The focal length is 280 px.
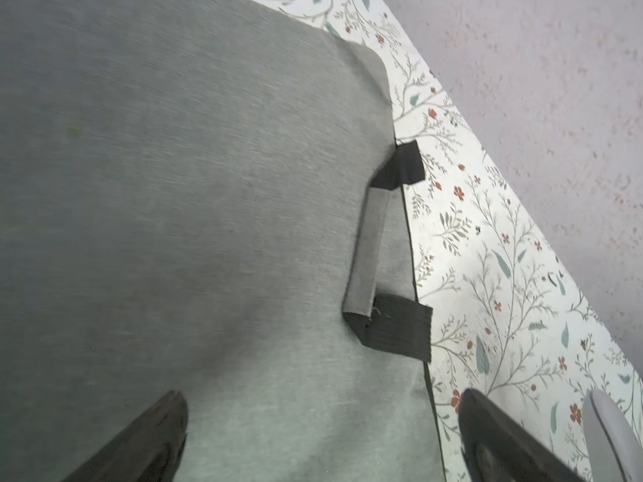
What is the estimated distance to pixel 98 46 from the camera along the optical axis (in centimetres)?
16.8

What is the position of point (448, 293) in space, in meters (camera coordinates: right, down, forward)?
(0.116, 0.045, 0.255)

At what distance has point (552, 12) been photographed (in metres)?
0.331

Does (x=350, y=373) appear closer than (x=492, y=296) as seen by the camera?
Yes

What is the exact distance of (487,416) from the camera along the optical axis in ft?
0.258

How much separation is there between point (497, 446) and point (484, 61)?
480mm

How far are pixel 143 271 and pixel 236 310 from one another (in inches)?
1.89

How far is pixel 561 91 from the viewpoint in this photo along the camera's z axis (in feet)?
1.160

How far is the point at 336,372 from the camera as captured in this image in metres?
0.175

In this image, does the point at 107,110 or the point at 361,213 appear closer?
the point at 107,110

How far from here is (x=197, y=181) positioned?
166 mm

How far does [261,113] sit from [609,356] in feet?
1.597

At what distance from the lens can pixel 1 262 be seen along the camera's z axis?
12.5 centimetres

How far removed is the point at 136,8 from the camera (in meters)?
0.187

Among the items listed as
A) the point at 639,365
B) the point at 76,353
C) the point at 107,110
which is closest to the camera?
the point at 76,353

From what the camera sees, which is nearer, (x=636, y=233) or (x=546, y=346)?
(x=546, y=346)

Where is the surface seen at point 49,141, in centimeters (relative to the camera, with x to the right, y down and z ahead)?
(-13.4, -4.6, 14.6)

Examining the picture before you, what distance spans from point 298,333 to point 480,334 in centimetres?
18.4

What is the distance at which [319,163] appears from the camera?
0.211 m

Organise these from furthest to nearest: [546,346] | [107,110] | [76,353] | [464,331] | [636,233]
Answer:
[636,233]
[546,346]
[464,331]
[107,110]
[76,353]

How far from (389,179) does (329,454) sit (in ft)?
0.610

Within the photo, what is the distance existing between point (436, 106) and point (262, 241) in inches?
11.26

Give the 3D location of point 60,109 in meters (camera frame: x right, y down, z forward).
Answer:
(-0.133, -0.063, 0.151)
